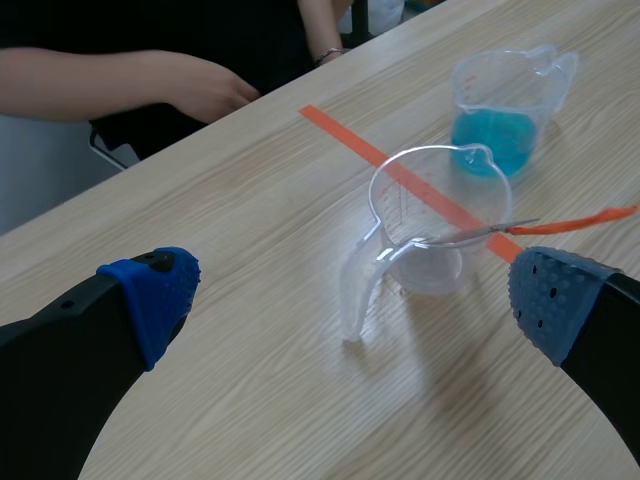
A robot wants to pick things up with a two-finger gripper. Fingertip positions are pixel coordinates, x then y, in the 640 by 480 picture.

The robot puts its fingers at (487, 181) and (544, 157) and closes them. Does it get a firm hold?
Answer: No

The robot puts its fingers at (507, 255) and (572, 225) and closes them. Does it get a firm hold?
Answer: No

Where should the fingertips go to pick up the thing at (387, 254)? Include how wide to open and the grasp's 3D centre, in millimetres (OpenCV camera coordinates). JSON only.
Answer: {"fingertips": [[449, 194], [522, 189]], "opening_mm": 52, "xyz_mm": [121, -42, 290]}

